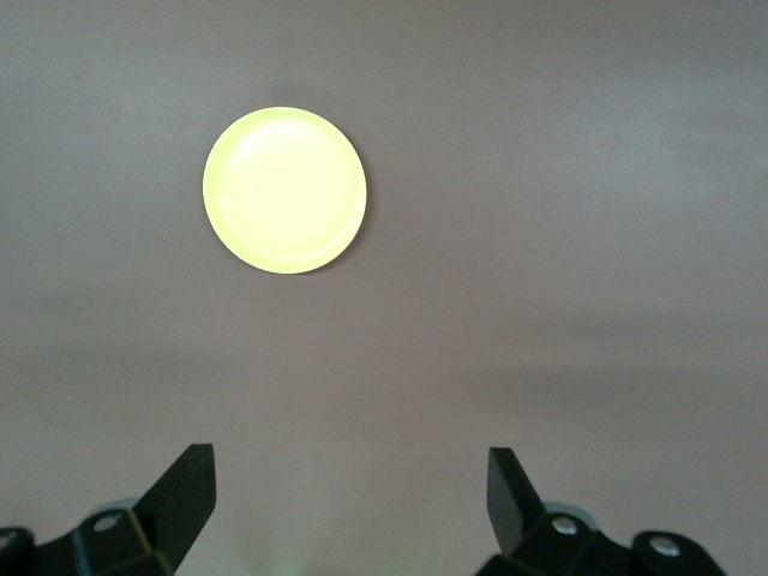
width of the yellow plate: 0.185 meters
